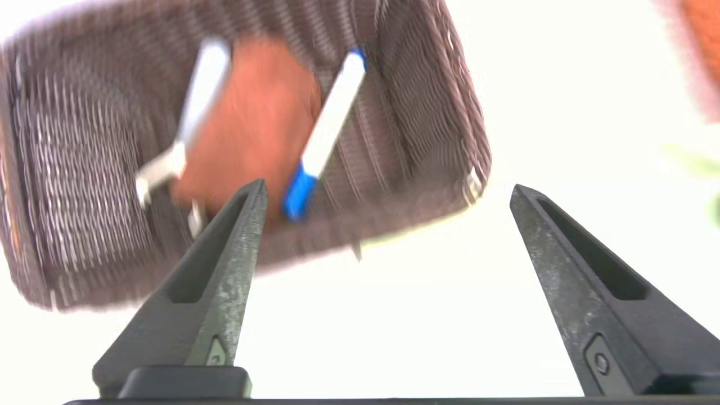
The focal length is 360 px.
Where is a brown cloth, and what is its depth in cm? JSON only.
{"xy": [256, 130], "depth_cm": 25.3}
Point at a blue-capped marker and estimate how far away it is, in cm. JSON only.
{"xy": [349, 80], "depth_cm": 30.9}
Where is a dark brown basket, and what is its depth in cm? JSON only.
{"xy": [96, 68], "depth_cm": 28.0}
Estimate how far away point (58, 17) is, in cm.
24.0
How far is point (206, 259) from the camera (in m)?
0.087
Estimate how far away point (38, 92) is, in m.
0.257
